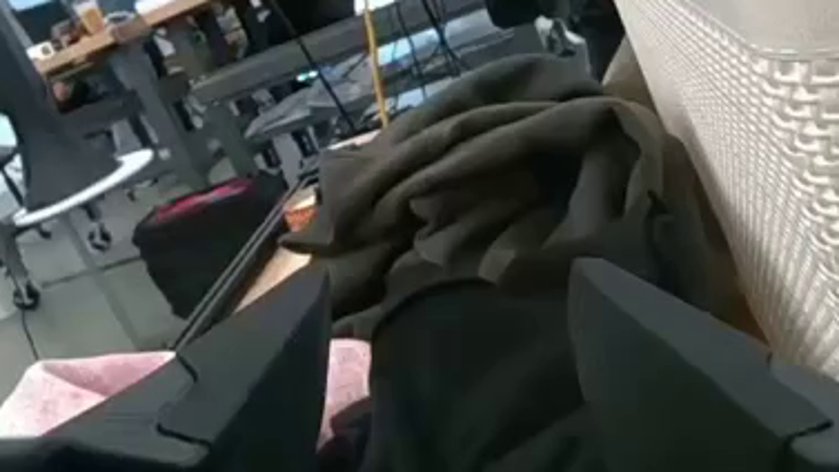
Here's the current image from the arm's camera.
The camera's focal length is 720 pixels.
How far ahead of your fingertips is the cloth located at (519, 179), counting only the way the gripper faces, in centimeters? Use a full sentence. The forward distance from the fingertips along the tool axis to the cloth located at (519, 179) is 24.9 cm.
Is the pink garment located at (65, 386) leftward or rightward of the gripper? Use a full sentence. The pink garment located at (65, 386) is positioned to the gripper's left.
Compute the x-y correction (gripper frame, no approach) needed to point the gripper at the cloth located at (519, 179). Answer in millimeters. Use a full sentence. To line the gripper up with the cloth located at (519, 179) in its own frame, it should move 52 mm right and 76 mm down.
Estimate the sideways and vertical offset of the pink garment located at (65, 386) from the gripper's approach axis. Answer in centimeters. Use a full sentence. The sideways and vertical offset from the gripper's axis to the pink garment located at (65, 386) is 15.7 cm left and 14.4 cm down.
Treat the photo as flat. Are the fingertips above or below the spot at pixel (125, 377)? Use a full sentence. In the photo, the fingertips are above the spot at pixel (125, 377).
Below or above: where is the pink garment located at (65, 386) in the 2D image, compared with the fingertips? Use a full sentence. The pink garment located at (65, 386) appears below the fingertips in the 2D image.
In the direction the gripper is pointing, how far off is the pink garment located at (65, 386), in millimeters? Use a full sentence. Along the tool axis, the pink garment located at (65, 386) sits beyond the tool tip by 169 mm.
